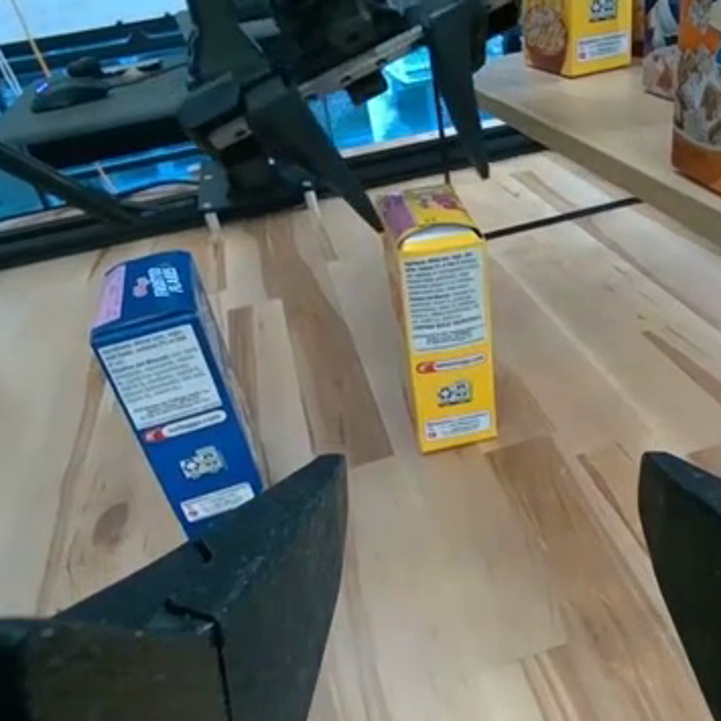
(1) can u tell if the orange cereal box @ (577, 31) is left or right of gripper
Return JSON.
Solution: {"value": "right"}
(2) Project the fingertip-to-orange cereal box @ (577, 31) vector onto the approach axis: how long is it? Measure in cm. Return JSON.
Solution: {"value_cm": 35.0}
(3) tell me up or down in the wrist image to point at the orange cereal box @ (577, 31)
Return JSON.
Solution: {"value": "up"}
